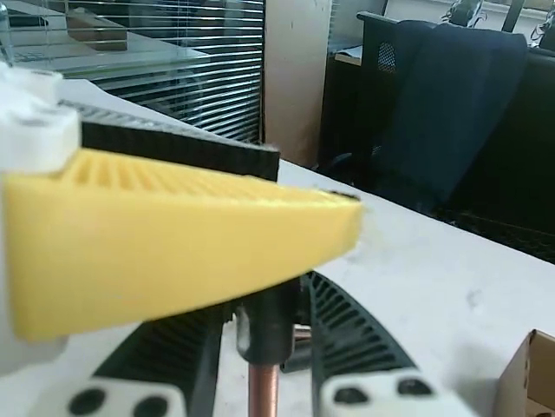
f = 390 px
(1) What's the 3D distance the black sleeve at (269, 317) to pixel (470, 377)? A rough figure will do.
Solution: Just about 9 inches.
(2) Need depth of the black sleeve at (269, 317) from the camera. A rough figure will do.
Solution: 4 inches from the camera.
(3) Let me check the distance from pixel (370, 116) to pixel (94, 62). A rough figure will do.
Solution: About 18 inches.
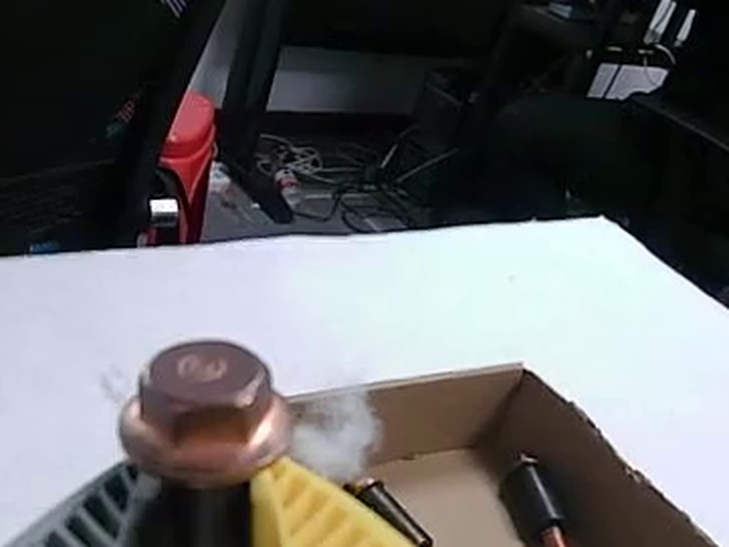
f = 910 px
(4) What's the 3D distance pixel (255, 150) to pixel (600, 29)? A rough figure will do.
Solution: Just about 36 inches.
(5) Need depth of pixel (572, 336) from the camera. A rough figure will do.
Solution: 23 inches from the camera.
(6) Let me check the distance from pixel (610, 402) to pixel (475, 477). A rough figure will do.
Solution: About 5 inches.
